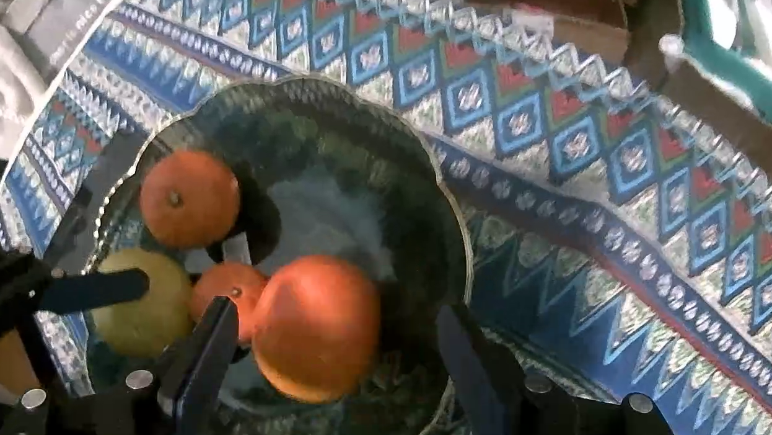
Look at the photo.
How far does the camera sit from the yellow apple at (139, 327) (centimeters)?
19.0 centimeters
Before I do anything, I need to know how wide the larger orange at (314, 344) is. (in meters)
0.052 meters
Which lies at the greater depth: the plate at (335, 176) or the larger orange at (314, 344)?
the plate
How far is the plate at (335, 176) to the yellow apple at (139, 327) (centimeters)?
14.9 centimeters
